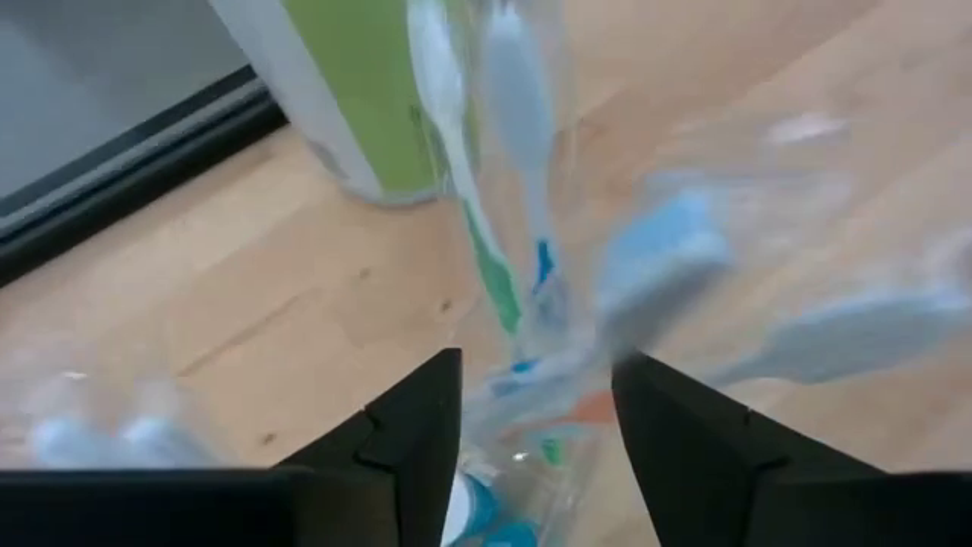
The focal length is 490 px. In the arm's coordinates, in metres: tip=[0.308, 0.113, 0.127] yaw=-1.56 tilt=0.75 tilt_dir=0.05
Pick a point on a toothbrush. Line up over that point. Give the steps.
Toothbrush: pixel (441, 84)
Where the gripper would land: (524, 430)
Gap right in the image ~ -0.023 m
Gap up in the image ~ 0.077 m
Image right, in the arm's axes = (cos(yaw), sin(yaw)) = (cos(-1.56), sin(-1.56)) = (0.011, -1.000)
Image up, in the arm's axes = (-sin(yaw), cos(yaw)) = (1.000, 0.011)
Move = gap right * image right + gap up * image up = -0.023 * (0.011, -1.000) + 0.077 * (1.000, 0.011) = (0.077, 0.024) m
New position = tip + move = (0.308, 0.113) + (0.077, 0.024) = (0.385, 0.137) m
Length of the move = sqrt(0.077**2 + 0.024**2) = 0.081 m
Lined up before moving (within 0.02 m)? 0.081 >= 0.02, so no
